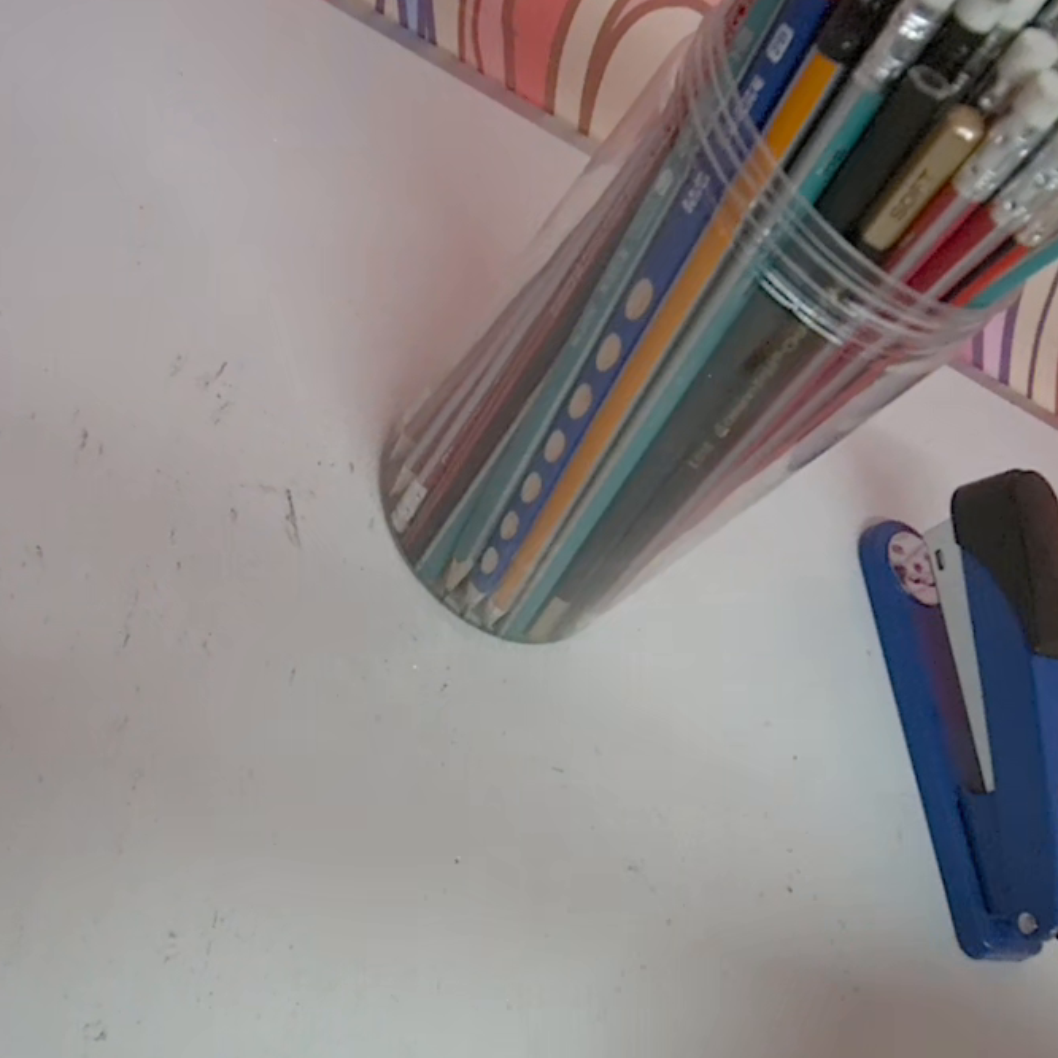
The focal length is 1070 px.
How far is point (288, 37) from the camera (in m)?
0.374
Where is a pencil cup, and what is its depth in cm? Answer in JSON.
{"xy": [701, 339], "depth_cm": 21.8}
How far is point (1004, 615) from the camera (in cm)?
35.0
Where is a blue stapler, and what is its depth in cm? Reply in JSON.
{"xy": [976, 583], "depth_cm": 36.3}
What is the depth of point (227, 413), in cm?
30.1
